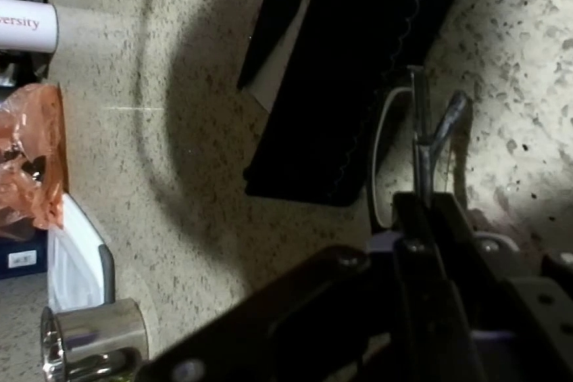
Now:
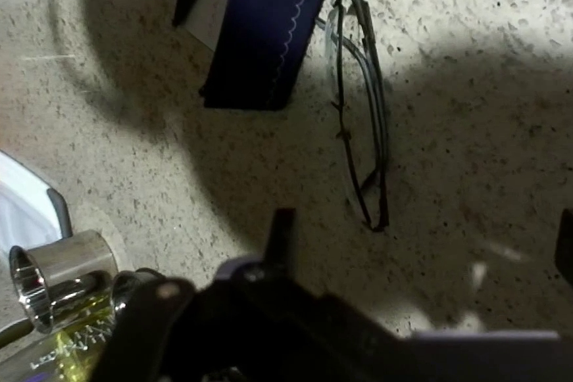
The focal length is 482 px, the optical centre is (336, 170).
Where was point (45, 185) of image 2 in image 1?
[99, 240]
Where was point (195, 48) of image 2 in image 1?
[258, 116]
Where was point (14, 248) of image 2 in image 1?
[46, 309]
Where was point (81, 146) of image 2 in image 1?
[135, 207]
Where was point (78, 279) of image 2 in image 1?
[106, 354]
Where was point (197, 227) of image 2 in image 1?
hidden
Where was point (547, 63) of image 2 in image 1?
out of view
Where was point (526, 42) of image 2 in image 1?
out of view
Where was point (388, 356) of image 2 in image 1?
on the gripper
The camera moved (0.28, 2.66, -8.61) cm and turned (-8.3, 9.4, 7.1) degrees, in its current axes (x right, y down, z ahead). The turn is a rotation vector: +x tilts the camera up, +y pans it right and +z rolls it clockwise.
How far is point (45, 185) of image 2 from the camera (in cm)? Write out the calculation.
Match in image 1: (99, 240)
Lens distortion: small
With the camera's turn undone = (99, 240) rotated by (8.3, -9.4, -7.1) degrees = (4, 209)
Parallax in x = 4 - 45 = -41 px
Pixels from centre = 4 - 336 = -332 px
Depth = (focal length * move right - pixels from centre * move ahead) / parallax = (482 * 0.28 - (-332) * (-8.61)) / (-41) = (134.96 - 2858.52) / (-41) = -2723.56 / (-41) = 66.4 cm
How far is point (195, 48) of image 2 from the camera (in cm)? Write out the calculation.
Match in image 1: (258, 116)
Lens distortion: small
With the camera's turn undone = (258, 116) rotated by (8.3, -9.4, -7.1) degrees = (159, 56)
Parallax in x = 159 - 195 = -36 px
Pixels from centre = 159 - 336 = -177 px
Depth = (focal length * move right - pixels from centre * move ahead) / parallax = (482 * 0.28 - (-177) * (-8.61)) / (-36) = (134.96 - 1523.97) / (-36) = -1389.01 / (-36) = 38.6 cm
